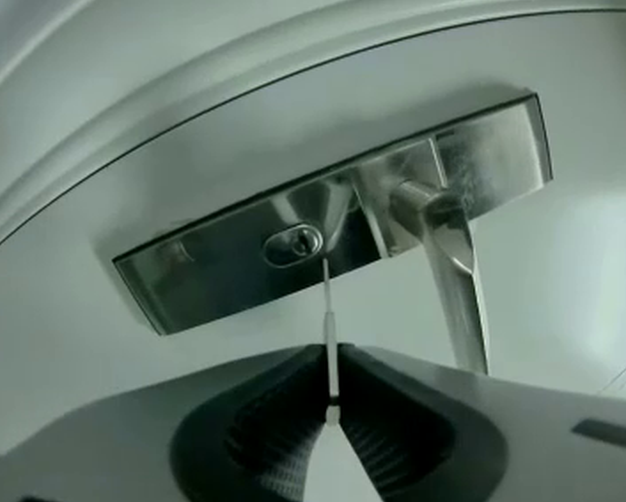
Prompt: Find the oval keyhole and give the pixel.
Response: <293, 243>

Prompt: How far is the brushed-metal lock plate @ <217, 265> from where the picture was taken? Give it in inches. No need to be exact. Say it as you would aloud.
Response: seven inches

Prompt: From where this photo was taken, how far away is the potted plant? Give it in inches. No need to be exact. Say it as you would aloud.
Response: no potted plant in view

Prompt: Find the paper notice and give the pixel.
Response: not in the image

Prompt: What's the depth to the lever handle? Give it in inches. No need to be exact. Say it as you would aloud.
Response: five inches

Prompt: Let me know the depth of the point at <563, 321>. Give it in inches. No need to be exact. Say it as you would aloud.
Response: nine inches

